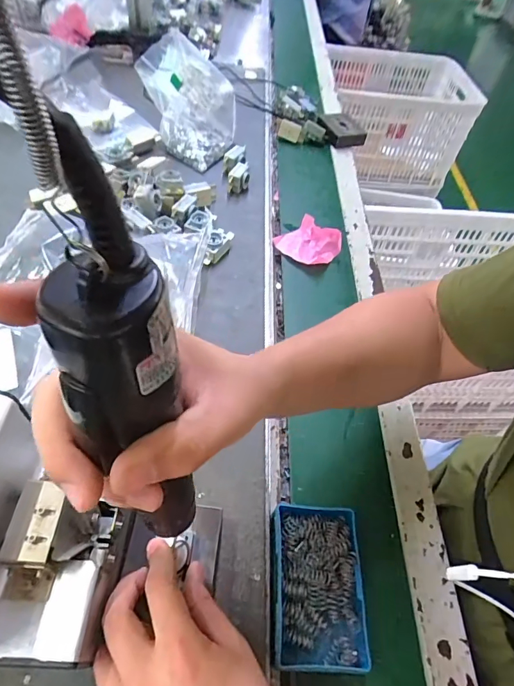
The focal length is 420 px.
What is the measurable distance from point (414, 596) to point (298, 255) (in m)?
0.419

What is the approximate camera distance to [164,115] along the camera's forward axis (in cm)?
64.7

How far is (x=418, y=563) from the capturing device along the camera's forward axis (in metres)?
0.373

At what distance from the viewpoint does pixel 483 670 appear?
0.345 meters

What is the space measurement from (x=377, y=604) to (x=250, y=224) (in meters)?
0.456

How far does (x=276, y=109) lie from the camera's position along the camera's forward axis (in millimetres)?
769

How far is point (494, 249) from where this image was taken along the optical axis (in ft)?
3.403

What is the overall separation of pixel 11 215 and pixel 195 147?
0.273m

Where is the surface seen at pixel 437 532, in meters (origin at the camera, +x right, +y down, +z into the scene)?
(0.167, 0.175, 0.390)

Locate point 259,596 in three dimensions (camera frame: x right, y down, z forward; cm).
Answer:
(0.2, 19.3, 32.1)

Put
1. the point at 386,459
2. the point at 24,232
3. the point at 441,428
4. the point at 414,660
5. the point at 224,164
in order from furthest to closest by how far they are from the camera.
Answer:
the point at 441,428
the point at 224,164
the point at 24,232
the point at 386,459
the point at 414,660

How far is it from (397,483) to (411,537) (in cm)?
4.9

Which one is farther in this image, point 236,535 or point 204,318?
point 204,318

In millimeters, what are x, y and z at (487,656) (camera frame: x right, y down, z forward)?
(190, 258, 347)

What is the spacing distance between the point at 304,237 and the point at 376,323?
12.30 inches

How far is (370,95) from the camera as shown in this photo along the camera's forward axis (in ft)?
4.509

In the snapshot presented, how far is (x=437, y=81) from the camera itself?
172.1 centimetres

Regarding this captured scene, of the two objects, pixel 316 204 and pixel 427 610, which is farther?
pixel 316 204

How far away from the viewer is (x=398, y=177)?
1538mm

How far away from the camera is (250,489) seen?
36.9 cm

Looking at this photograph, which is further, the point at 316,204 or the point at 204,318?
the point at 316,204

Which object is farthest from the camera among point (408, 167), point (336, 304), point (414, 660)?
point (408, 167)

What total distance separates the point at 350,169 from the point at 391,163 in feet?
2.961
